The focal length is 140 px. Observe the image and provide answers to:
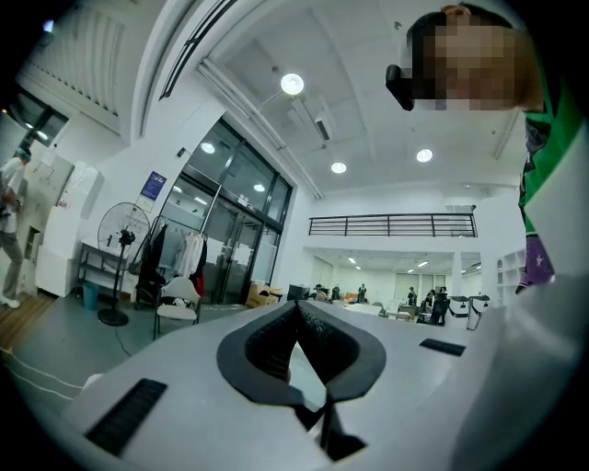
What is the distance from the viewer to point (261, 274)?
14.965 feet

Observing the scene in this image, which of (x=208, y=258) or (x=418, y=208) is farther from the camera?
(x=418, y=208)

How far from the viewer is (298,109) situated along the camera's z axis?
3.129 meters

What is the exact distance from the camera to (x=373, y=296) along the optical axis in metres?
7.796

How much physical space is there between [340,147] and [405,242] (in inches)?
169.58

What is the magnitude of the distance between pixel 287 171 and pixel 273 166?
21.41 inches

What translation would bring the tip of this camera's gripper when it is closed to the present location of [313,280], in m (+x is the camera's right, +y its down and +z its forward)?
(0.989, 2.367, 7.065)

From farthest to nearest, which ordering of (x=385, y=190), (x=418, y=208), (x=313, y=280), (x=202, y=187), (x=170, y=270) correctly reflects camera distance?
(x=313, y=280) > (x=385, y=190) > (x=418, y=208) > (x=202, y=187) > (x=170, y=270)

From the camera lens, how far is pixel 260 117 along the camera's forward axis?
3101 mm

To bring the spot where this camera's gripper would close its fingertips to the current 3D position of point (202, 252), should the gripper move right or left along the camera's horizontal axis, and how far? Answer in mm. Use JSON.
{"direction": "left", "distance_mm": 1744}

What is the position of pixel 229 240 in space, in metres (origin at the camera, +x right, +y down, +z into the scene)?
(-1.723, 0.152, 3.489)

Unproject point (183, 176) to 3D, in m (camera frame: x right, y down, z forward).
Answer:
(-2.397, -1.271, 2.405)

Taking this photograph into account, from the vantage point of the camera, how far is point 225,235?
3.402m

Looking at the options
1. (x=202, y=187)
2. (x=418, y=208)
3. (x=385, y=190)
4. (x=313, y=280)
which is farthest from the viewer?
(x=313, y=280)

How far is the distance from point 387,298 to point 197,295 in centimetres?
969.8

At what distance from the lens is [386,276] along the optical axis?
25.824 ft

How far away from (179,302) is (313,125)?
549.9cm

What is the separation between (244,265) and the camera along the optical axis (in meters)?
3.918

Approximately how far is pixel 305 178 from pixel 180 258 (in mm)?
5094

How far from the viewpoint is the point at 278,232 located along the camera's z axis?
5.213m

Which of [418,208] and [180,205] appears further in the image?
[418,208]

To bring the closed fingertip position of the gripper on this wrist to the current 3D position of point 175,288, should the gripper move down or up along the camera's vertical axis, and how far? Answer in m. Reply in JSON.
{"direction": "down", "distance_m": 0.634}

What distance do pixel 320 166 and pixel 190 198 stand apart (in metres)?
5.228

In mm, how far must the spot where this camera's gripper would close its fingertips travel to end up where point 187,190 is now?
3549

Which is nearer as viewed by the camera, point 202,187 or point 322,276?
point 202,187

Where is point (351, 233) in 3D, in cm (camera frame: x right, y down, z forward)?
(225.6, -6.6, 533.2)

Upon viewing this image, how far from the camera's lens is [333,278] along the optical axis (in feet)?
31.108
